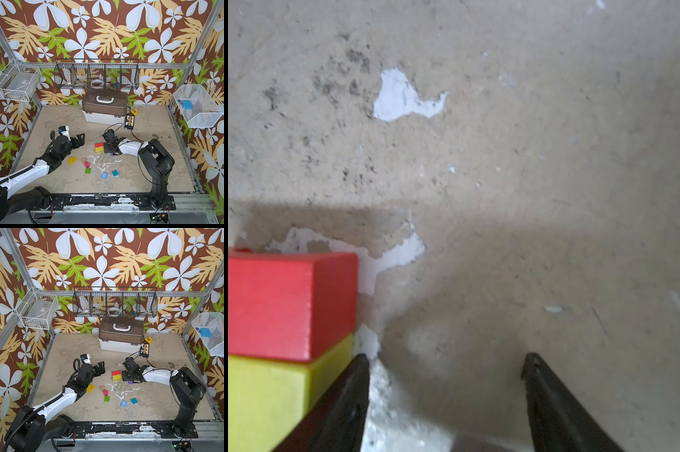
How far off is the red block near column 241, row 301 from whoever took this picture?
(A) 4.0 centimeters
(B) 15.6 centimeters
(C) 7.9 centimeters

(C) 7.9 centimeters

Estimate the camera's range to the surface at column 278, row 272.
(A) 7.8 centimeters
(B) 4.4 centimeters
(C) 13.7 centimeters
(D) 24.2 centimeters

(A) 7.8 centimeters

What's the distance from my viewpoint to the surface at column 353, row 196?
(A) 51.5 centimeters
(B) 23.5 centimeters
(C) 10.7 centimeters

(C) 10.7 centimeters

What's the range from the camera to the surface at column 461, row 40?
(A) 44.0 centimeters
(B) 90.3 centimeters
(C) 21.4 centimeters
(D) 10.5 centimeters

(D) 10.5 centimeters

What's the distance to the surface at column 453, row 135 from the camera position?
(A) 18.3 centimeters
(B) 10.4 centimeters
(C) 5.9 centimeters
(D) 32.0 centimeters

(B) 10.4 centimeters

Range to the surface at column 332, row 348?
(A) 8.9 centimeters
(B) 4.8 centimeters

(A) 8.9 centimeters

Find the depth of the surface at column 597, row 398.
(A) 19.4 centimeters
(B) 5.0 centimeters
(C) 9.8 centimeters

(C) 9.8 centimeters

